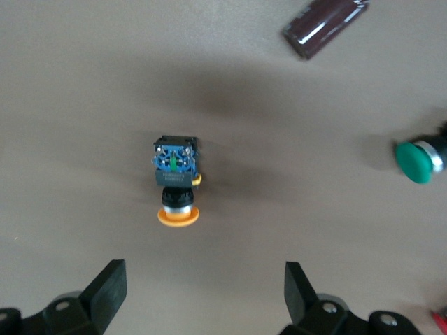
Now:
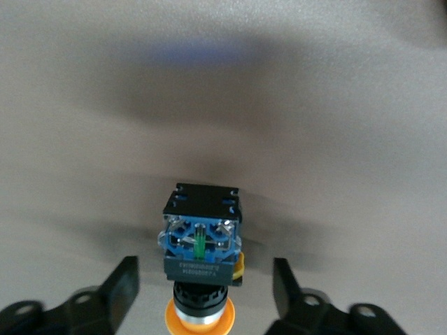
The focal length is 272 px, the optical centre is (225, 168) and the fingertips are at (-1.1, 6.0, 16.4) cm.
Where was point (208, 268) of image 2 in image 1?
[178, 176]
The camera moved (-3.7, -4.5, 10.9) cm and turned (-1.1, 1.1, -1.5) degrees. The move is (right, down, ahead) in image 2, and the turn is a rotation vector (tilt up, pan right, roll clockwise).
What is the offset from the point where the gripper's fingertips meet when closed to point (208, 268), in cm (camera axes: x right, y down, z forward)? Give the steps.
Match in image 1: (178, 176)
Lens distortion: small
With the camera's turn undone = (178, 176) rotated by (1.1, -1.1, 1.5) degrees = (172, 169)
Disparity in y = 169 - 268 = -99 px
Pixels from centre = 169 - 168 = 1 px
Depth = (focal length * move down - pixels from centre * move ahead) / disparity = (272 * (-4.5) - 1 * 10.9) / (-99) = (-1224 - 10.9) / (-99) = -1234.9 / (-99) = 12.5 cm
Right of the camera = (x - centre x) * depth / focal length = (208 - 225) * 12.5 / 272 = -0.8 cm
Down from the camera = (y - centre y) * depth / focal length = (268 - 168) * 12.5 / 272 = 4.6 cm
From the fingertips = (right, down, depth) - fingertips = (-0.8, 4.6, 12.5) - (-1.1, 6.0, 16.4) = (0.3, -1.4, -3.9) cm
If I closed now, would that point be between the fingertips? no
